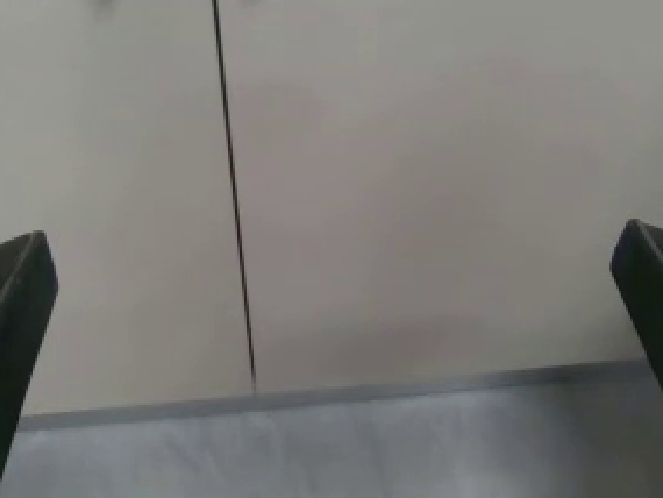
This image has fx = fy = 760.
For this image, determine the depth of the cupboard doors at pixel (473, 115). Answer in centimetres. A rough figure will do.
I'd say 48 centimetres.
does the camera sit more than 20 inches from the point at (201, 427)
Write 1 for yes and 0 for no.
1
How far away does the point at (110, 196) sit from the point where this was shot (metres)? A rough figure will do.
I'd say 0.48 metres.
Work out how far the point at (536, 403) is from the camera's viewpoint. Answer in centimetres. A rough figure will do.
83 centimetres, roughly.
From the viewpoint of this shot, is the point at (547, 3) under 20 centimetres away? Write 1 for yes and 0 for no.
0
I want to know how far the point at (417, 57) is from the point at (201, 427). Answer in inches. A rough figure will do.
Estimated: 19 inches.
